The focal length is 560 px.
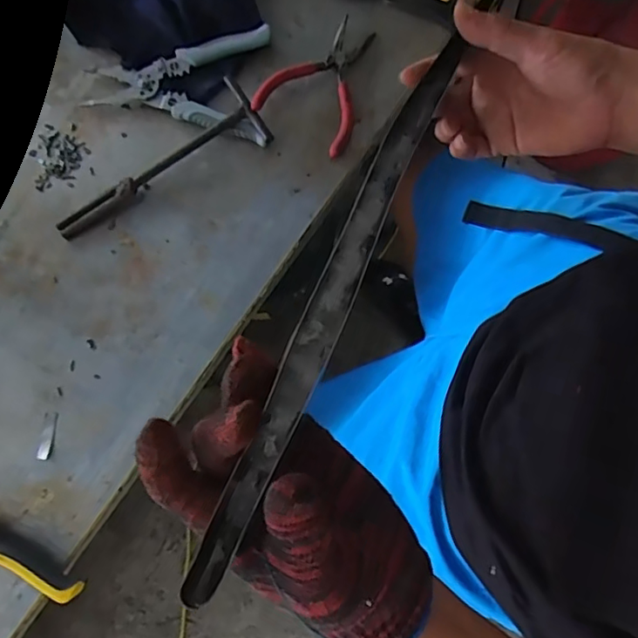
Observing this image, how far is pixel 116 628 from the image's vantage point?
114.4 centimetres

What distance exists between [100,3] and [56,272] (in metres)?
0.290

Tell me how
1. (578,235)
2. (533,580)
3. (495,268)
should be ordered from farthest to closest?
(495,268) > (578,235) > (533,580)

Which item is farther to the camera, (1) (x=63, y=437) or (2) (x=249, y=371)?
(1) (x=63, y=437)

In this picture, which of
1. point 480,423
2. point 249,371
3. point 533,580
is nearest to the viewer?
point 249,371

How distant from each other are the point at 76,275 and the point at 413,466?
1.187 ft

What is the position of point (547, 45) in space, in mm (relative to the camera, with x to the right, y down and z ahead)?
(148, -177, 364)

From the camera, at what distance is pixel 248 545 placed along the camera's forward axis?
0.267 metres

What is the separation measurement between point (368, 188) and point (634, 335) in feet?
0.621

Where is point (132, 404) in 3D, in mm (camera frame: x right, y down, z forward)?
(-170, 79, 515)

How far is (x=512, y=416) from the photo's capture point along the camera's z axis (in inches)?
15.80

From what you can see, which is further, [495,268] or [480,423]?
[495,268]

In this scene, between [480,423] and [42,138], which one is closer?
[480,423]

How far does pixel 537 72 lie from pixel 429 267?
0.884 feet

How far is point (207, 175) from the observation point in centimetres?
56.4

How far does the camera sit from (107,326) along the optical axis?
531 mm

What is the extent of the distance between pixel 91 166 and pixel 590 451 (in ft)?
1.676

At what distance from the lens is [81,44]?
59.4 cm

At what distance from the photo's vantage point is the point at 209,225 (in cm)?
54.9

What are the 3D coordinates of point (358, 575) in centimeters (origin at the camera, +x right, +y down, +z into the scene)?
(1.8, 11.6, 25.5)

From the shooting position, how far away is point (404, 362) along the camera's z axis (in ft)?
1.796

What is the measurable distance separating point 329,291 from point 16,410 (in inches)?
13.96

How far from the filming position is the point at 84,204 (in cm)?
56.0
